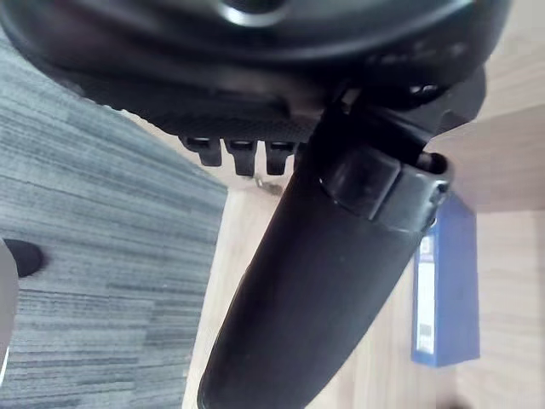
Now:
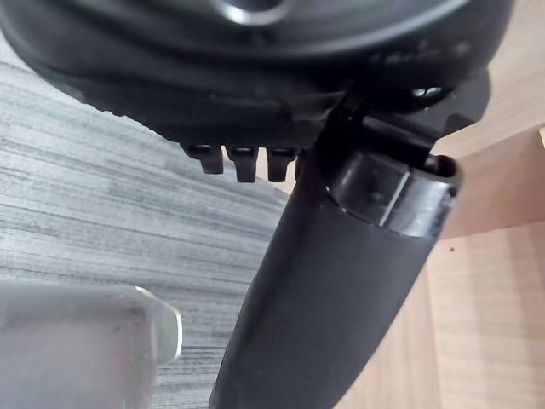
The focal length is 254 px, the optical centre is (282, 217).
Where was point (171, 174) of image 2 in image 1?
[73, 129]
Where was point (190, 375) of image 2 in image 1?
[80, 318]
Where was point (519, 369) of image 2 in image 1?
hidden
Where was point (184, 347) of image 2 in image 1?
[75, 294]
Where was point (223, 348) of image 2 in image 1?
[116, 298]
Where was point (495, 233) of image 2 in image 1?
hidden
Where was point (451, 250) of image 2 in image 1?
hidden
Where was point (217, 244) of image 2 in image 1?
[119, 205]
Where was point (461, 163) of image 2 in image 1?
hidden
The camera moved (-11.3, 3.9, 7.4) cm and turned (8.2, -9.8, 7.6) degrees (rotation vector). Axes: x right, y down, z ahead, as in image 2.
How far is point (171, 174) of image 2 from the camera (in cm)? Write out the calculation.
In image 1: (73, 129)
Lens distortion: small
With the camera's turn undone = (73, 129) rotated by (-8.2, 9.8, -7.6) degrees = (136, 197)
Parallax in x = 136 − 171 = -35 px
Pixels from centre = 136 − 282 = -146 px
Depth = (focal length × move right − pixels from centre × move ahead) ÷ parallax = (254 × (-11.3) − (-146) × 7.4) ÷ (-35) = (-2870.2 − (-1080.4)) ÷ (-35) = -1789.8 ÷ (-35) = 51.1 cm
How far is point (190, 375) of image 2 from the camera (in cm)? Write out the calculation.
In image 1: (80, 318)
Lens distortion: small
With the camera's turn undone = (80, 318) rotated by (-8.2, 9.8, -7.6) degrees = (148, 372)
Parallax in x = 148 − 190 = -42 px
Pixels from centre = 148 − 282 = -134 px
Depth = (focal length × move right − pixels from centre × move ahead) ÷ parallax = (254 × (-11.3) − (-134) × 7.4) ÷ (-42) = (-2870.2 − (-991.6)) ÷ (-42) = -1878.6 ÷ (-42) = 44.7 cm
